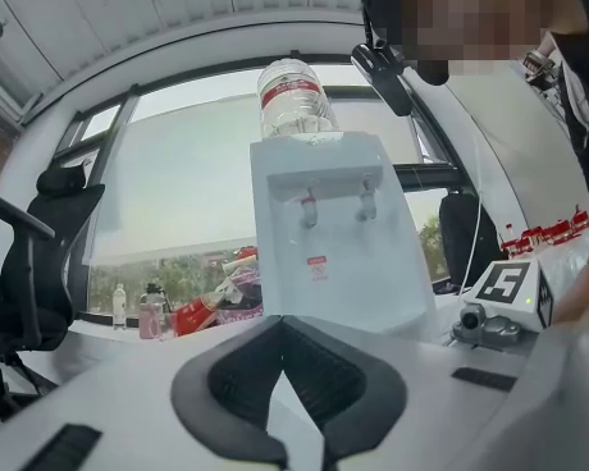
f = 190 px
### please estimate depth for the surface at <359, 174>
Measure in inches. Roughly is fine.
Maybe 15 in.

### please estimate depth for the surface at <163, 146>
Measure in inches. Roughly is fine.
Maybe 44 in.

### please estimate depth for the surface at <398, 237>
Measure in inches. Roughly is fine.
Maybe 14 in.

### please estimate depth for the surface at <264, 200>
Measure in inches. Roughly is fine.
Maybe 13 in.

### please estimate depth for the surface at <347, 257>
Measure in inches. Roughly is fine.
Maybe 14 in.

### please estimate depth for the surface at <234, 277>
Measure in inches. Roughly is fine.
Maybe 28 in.

